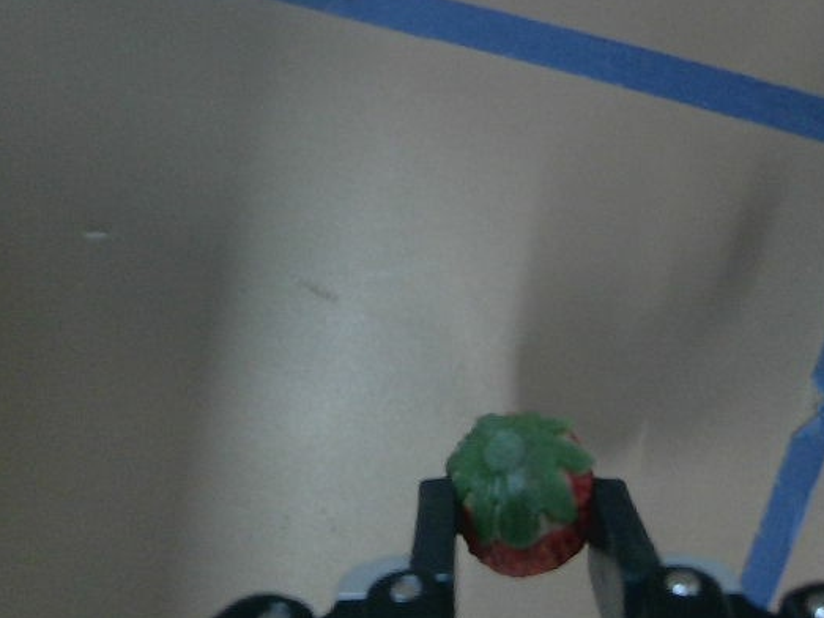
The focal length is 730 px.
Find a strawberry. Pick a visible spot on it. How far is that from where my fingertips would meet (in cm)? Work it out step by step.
Where the fingertips would meet: pixel (522, 525), depth ≈ 16.0 cm
Strawberry: pixel (519, 472), depth ≈ 13.9 cm
Forward = object depth - fingertip depth = 13.9 - 16.0 = -2.1 cm
Right of the fingertips ≈ -0.2 cm
Down from the fingertips ≈ -1.8 cm
Straight-line distance = sqrt(forward^2 + right^2 + down^2) = sqrt((-2.1)^2 + (-0.2)^2 + (-1.8)^2) = 2.8 cm
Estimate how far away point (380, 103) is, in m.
0.179
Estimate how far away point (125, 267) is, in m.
0.189
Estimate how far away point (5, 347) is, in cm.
19.4
